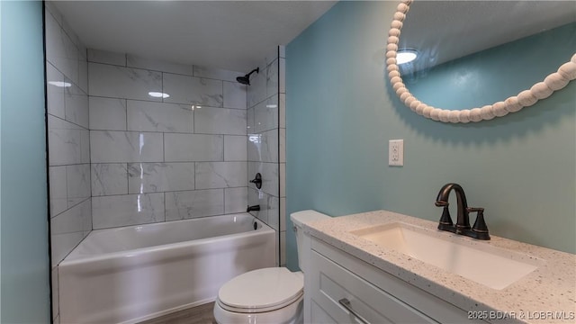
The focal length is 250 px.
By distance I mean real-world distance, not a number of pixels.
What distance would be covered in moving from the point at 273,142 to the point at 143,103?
1383 mm

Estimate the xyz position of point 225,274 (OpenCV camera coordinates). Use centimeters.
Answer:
(-52, 94, 207)

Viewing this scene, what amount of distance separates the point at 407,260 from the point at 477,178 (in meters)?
0.48

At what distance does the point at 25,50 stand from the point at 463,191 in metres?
2.11

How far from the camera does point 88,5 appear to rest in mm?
1580

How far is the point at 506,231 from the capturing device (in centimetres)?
83

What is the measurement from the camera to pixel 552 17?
74cm

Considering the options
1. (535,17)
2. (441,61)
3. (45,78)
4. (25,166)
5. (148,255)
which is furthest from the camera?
(148,255)

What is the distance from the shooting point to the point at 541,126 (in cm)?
74

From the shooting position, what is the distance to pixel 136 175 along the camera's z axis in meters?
2.48

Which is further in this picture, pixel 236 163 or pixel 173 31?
pixel 236 163

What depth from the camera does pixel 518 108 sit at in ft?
2.52

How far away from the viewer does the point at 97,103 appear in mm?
2305

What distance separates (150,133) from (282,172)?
1429 millimetres

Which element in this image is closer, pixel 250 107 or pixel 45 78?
pixel 45 78

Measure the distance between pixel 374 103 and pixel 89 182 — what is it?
8.19ft

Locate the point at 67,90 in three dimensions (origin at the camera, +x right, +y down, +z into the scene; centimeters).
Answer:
(-159, -51, 178)

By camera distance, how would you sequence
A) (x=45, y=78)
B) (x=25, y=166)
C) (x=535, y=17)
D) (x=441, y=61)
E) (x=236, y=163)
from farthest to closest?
(x=236, y=163) → (x=45, y=78) → (x=25, y=166) → (x=441, y=61) → (x=535, y=17)

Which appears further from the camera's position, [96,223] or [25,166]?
[96,223]

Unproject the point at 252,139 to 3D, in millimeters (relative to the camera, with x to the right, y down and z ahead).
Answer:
(-405, -251, 2818)

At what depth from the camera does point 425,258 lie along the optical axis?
917 mm

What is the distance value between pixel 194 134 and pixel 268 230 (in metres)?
1.33

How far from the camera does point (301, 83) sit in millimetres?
1947
